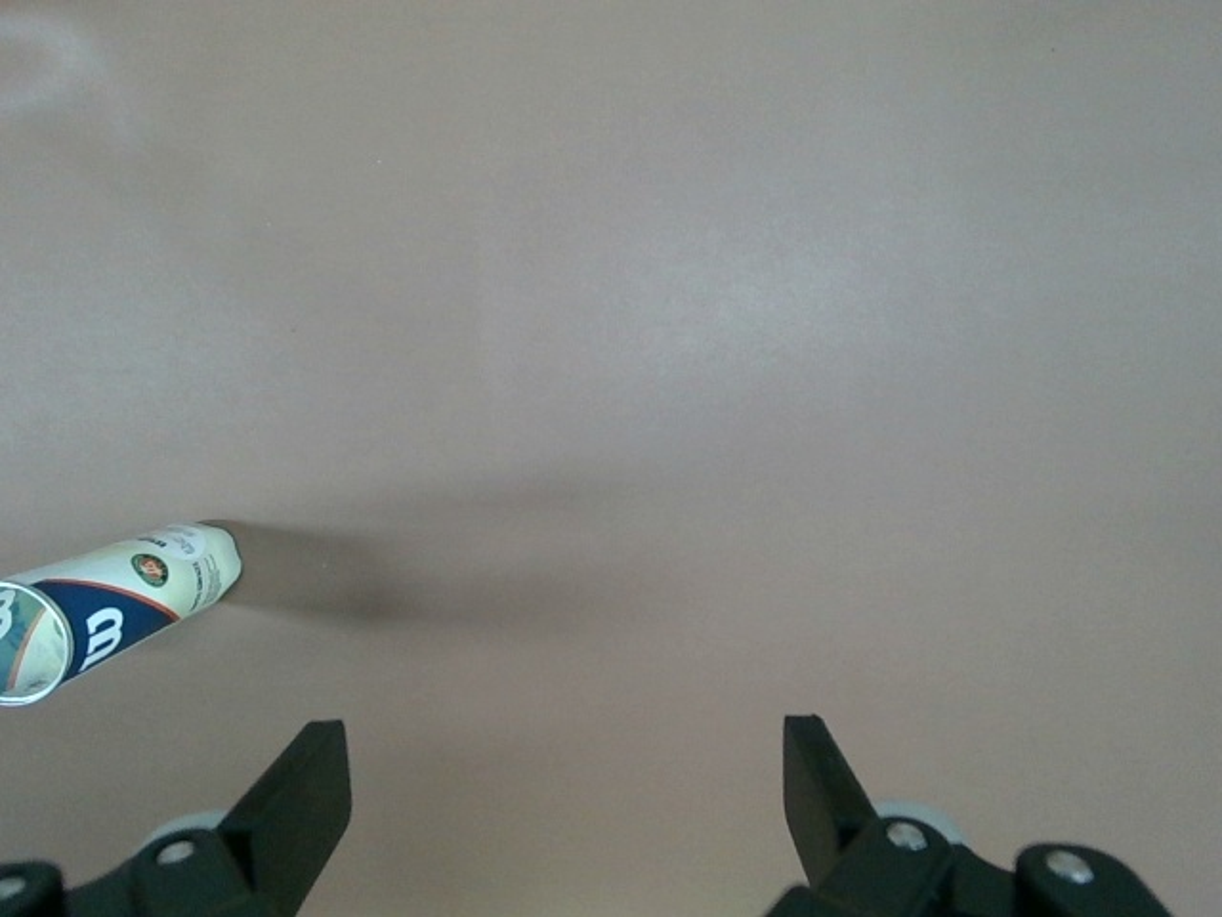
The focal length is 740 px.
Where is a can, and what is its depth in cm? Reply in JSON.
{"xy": [73, 612], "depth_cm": 44.5}
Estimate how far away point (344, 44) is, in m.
0.59
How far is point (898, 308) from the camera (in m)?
0.60
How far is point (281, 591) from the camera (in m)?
0.64
